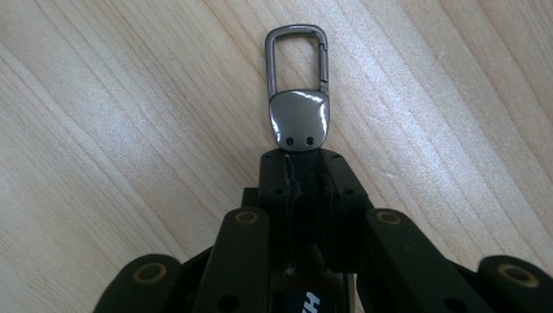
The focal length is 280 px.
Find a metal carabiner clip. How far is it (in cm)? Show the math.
Pixel: (300, 106)
Edge pixels: (295, 25), (301, 150)
Span in the image = √((301 − 295)² + (150 − 25)²) = 125 px
True span ≈ 3.8 cm
Depth = focal length × true span / span in the image = 280 × 3.8 / 125 = 8.5 cm
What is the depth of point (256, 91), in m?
0.104
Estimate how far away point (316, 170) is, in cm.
8.4
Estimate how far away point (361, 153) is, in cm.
10.7
